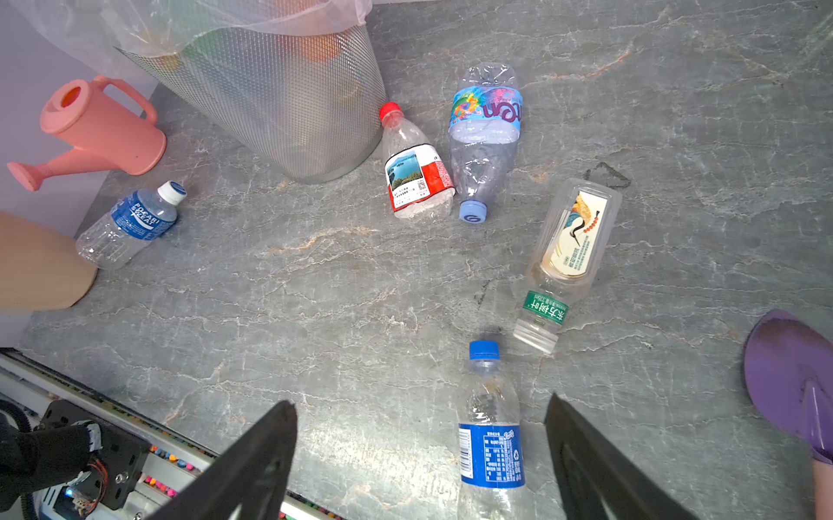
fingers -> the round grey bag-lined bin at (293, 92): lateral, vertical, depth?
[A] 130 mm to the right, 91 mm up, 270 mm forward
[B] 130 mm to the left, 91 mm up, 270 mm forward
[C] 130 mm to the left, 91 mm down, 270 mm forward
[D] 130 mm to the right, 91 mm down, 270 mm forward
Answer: B
